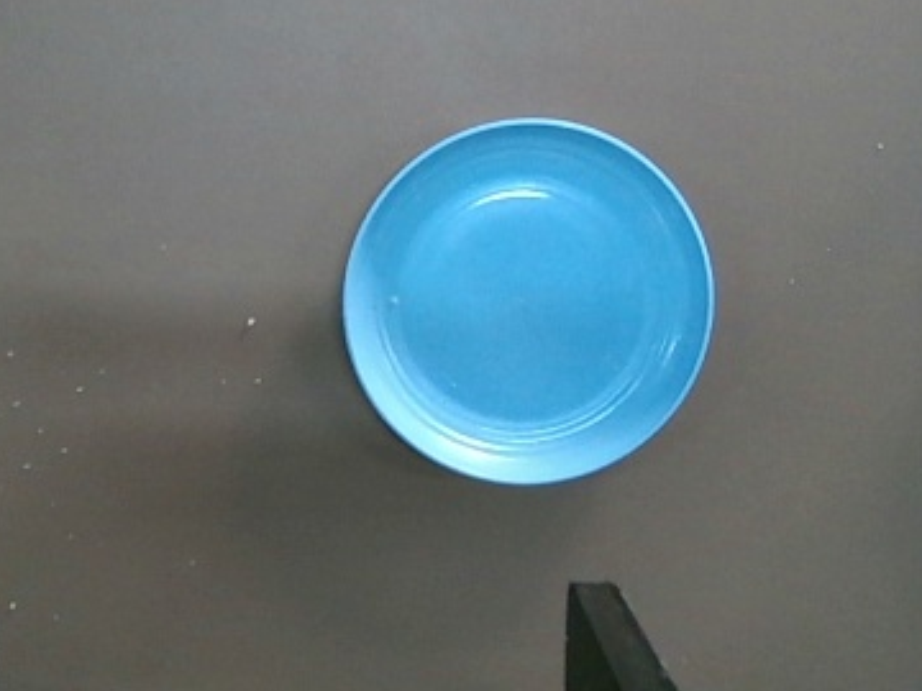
The blue plate is approximately 197 millimeters in width.
From where the picture was taken, the blue plate is about 547 millimeters away.
